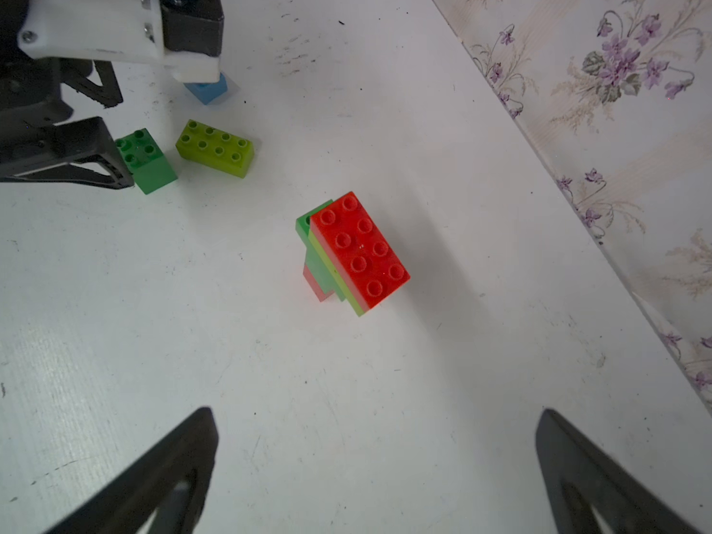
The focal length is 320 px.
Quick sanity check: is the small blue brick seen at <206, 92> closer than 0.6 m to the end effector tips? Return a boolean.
true
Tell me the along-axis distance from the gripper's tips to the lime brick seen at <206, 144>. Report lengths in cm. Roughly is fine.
26 cm
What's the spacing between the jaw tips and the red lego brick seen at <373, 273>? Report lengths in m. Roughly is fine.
0.11 m
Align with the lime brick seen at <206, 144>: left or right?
left
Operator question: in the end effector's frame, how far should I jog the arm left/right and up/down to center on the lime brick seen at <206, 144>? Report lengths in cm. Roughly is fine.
16 cm to the left / 3 cm up
